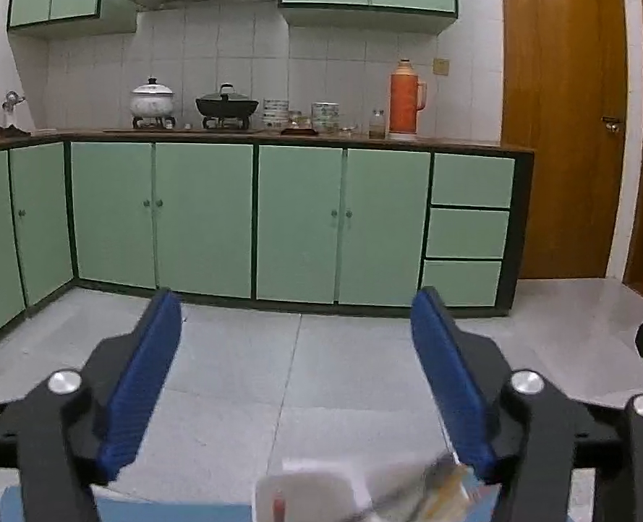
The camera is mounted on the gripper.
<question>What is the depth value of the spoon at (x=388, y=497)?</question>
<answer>1.0ft</answer>
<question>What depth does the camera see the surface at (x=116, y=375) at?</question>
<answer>0.3ft</answer>
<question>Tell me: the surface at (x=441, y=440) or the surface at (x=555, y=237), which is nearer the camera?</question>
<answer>the surface at (x=441, y=440)</answer>
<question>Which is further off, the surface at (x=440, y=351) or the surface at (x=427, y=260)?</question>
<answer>the surface at (x=427, y=260)</answer>
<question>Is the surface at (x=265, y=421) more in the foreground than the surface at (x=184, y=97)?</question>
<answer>yes</answer>
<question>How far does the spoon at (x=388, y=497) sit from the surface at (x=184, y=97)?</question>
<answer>7.8ft</answer>
